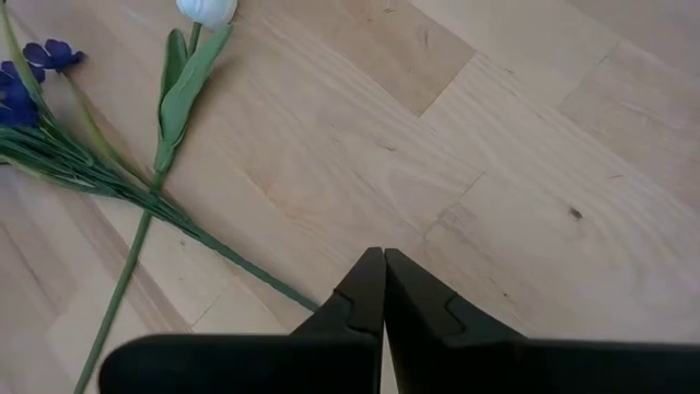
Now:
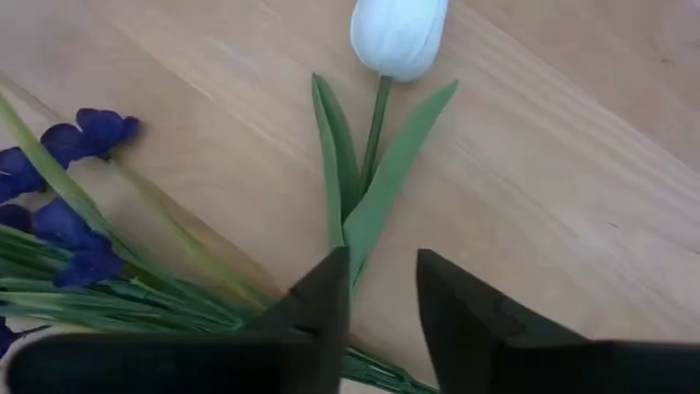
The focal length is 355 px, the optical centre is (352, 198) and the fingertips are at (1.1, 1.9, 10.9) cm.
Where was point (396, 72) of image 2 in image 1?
[198, 19]
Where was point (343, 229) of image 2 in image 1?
[161, 108]
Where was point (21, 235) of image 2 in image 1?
out of view
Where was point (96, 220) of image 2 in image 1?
[35, 96]
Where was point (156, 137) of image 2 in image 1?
[93, 68]
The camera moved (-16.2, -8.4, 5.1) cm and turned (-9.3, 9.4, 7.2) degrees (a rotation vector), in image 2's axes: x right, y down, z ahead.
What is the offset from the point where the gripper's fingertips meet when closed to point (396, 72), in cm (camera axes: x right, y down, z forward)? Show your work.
Same point in image 1: (198, 19)
Lens distortion: small
Corrected for the turn = (198, 19) rotated by (9.3, -9.4, -7.2) degrees = (70, -54)
Shift in x = 70 - 396 = -326 px
Pixels from centre = 70 - 352 = -282 px
Depth = (focal length * move right - pixels from centre * move ahead) / shift = (355 * (-16.2) - (-282) * 5.1) / (-326) = (-5751 - (-1438.2)) / (-326) = -4312.8 / (-326) = 13.2 cm
Right of the camera = (x - centre x) * depth / focal length = (396 - 352) * 13.2 / 355 = 1.6 cm
Down from the camera = (y - centre y) * depth / focal length = (72 - 198) * 13.2 / 355 = -4.7 cm
From the fingertips = (right, down, depth) - fingertips = (1.6, -4.7, 13.2) - (1.1, 1.9, 10.9) = (0.5, -6.6, 2.3) cm
If I closed now, would that point be between the fingertips? no
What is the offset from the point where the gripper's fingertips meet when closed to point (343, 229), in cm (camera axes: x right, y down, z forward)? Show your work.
Same point in image 1: (161, 108)
Lens distortion: small
Corrected for the turn = (161, 108) rotated by (9.3, -9.4, -7.2) degrees = (48, 62)
Shift in x = 48 - 343 = -295 px
Pixels from centre = 48 - 352 = -304 px
Depth = (focal length * move right - pixels from centre * move ahead) / shift = (355 * (-16.2) - (-304) * 5.1) / (-295) = (-5751 - (-1550.4)) / (-295) = -4200.6 / (-295) = 14.2 cm
Right of the camera = (x - centre x) * depth / focal length = (343 - 352) * 14.2 / 355 = -0.4 cm
Down from the camera = (y - centre y) * depth / focal length = (229 - 198) * 14.2 / 355 = 1.2 cm
From the fingertips = (right, down, depth) - fingertips = (-0.4, 1.2, 14.2) - (1.1, 1.9, 10.9) = (-1.5, -0.7, 3.3) cm
If I closed now, would that point be between the fingertips? no
